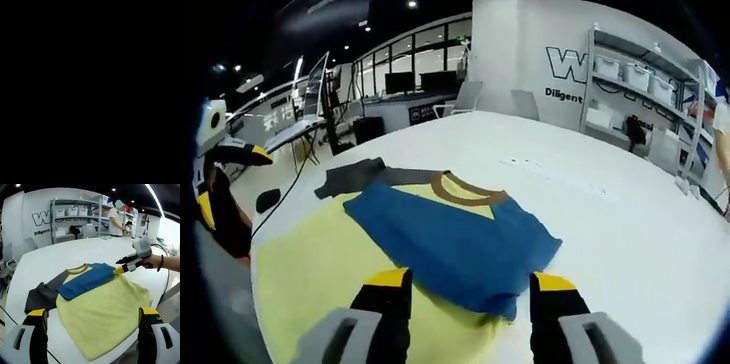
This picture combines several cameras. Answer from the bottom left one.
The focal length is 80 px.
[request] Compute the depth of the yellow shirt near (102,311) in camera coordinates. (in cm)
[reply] 24 centimeters
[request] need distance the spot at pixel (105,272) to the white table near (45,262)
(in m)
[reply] 0.43 meters
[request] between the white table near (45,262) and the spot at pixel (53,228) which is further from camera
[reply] the spot at pixel (53,228)
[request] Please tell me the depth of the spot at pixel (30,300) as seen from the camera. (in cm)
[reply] 24 centimeters
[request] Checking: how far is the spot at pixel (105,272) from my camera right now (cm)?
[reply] 40 centimeters
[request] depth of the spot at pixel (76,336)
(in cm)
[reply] 17 centimeters
